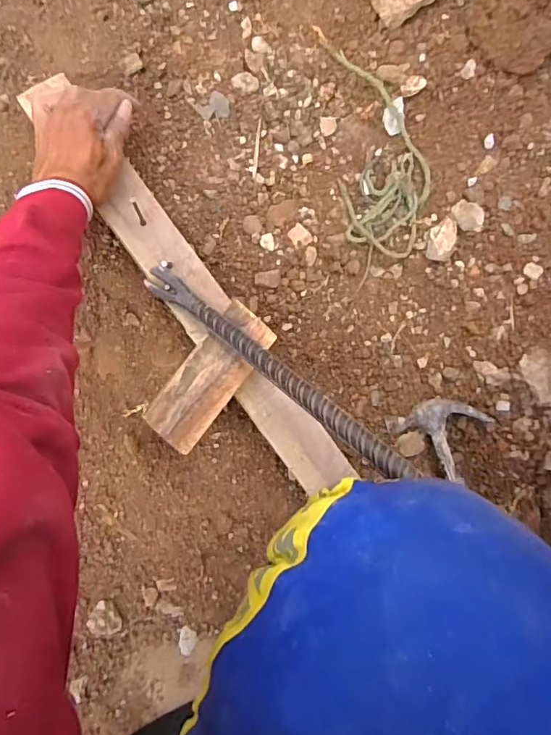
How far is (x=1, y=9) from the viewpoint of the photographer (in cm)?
51.1

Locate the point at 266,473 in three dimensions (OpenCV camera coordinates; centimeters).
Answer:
(-1.2, 11.8, 56.4)

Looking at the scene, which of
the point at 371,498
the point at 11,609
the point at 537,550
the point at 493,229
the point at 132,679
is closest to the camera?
the point at 11,609

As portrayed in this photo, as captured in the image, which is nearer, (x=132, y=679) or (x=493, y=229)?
(x=132, y=679)

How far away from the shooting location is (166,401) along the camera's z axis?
1.542 ft

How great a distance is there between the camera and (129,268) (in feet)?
1.735

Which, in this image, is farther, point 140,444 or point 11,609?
point 140,444

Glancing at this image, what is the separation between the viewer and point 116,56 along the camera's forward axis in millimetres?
520

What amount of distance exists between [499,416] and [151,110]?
0.536m

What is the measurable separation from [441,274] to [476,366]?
114mm

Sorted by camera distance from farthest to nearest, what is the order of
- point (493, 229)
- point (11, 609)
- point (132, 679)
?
point (493, 229) > point (132, 679) > point (11, 609)

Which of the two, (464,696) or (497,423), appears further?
(497,423)

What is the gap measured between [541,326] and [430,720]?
505 mm

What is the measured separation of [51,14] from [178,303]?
0.376 meters

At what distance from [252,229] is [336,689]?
44.3 cm

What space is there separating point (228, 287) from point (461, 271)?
275 mm

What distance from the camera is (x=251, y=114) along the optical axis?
56.2cm

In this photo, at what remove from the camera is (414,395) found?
59.5cm

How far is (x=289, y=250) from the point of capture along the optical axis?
0.554 metres

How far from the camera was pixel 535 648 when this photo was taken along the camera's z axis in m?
0.201

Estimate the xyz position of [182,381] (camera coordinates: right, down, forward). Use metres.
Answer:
(-0.090, 0.012, 0.472)

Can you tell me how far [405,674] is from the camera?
20.2cm

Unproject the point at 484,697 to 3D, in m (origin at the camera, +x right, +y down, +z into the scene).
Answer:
(0.077, 0.123, 0.198)
